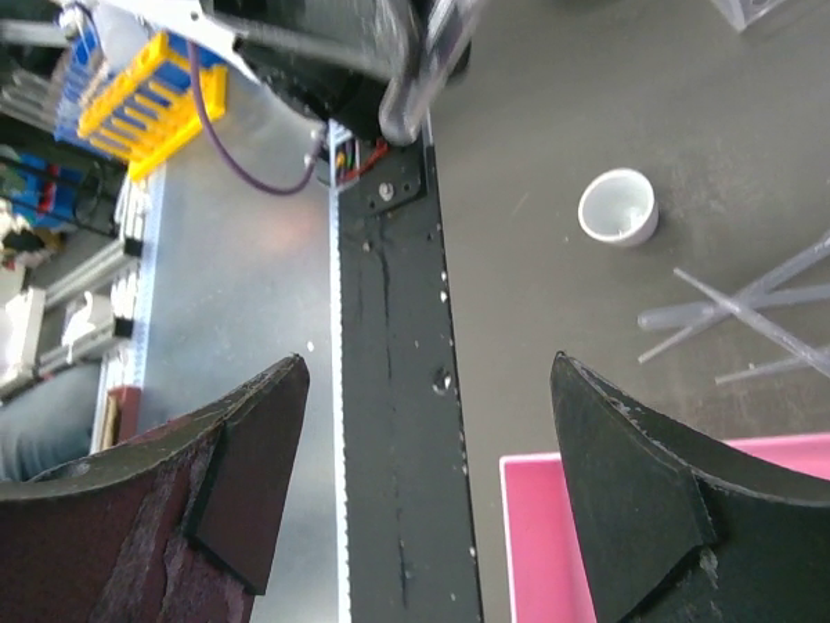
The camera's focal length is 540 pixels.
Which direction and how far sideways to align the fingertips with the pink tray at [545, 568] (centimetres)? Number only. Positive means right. 6.0
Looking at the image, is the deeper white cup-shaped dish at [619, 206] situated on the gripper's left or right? right
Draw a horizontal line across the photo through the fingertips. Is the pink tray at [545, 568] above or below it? below
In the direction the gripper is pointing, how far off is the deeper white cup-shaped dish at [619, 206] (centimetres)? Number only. 18.4
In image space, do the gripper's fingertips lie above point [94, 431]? yes
